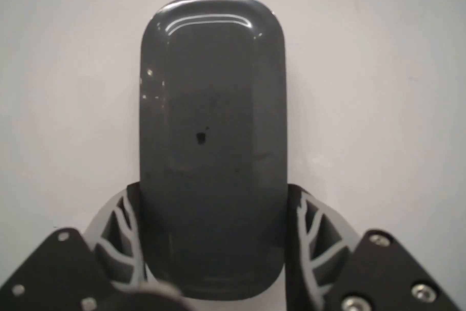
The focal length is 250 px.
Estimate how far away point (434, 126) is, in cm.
11.0
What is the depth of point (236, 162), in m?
0.095
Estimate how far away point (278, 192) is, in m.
0.095
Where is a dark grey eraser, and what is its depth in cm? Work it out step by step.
Position in the image: (212, 145)
Edges: (139, 147), (287, 147)
Size in the image = 287 − 139 = 148 px
True size ≈ 5.8 cm
Depth = focal length × true size / size in the image = 250 × 5.8 / 148 = 9.8 cm
